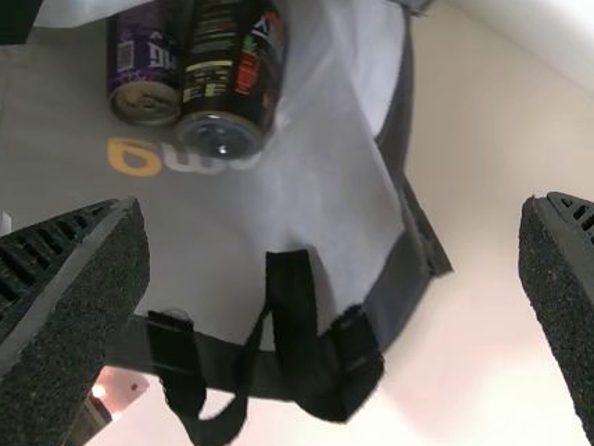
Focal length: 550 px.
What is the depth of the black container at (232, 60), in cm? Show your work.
True size ≈ 7.3 cm
Opposite edges: (180, 64), (283, 73)
Size in pixels = √((283 - 180)² + (73 - 64)²) = 103 px
Depth = focal length · true size / size in pixels = 550 · 7.3 / 103 = 39.0 cm
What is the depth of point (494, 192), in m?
0.394
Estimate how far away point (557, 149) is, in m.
0.408
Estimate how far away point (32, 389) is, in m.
0.072
